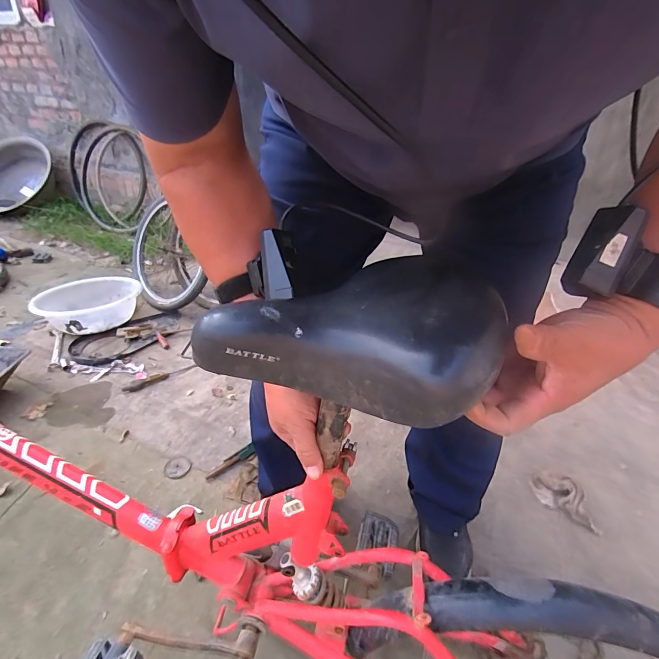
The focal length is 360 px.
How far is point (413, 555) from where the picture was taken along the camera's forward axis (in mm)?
472

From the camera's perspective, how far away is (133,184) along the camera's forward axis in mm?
2130

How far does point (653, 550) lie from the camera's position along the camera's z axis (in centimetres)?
70.3

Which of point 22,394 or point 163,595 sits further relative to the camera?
point 22,394

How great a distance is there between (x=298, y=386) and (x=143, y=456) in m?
0.740

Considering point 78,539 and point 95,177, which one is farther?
point 95,177

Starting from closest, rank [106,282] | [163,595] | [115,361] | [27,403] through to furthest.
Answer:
[163,595]
[27,403]
[115,361]
[106,282]

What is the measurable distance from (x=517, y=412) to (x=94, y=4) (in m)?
0.377

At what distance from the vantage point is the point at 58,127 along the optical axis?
2069 millimetres

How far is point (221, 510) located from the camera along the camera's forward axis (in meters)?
0.738

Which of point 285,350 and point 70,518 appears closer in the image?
point 285,350

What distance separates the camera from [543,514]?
30.55 inches

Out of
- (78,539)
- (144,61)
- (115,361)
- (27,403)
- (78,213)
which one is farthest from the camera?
(78,213)

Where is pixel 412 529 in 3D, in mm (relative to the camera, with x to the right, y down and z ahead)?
(173, 416, 740)

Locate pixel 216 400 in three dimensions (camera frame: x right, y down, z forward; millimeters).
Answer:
(-322, 201, 1014)

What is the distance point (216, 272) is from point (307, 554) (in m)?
0.364

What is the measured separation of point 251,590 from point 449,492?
36.7 cm

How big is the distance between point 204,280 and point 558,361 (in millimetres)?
1281

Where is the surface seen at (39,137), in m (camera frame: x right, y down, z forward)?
(-1.721, -1.137, 2.110)

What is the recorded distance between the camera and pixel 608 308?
273 mm

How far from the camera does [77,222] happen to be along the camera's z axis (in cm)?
198.1

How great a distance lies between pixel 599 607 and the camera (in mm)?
388

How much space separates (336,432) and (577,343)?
212 millimetres
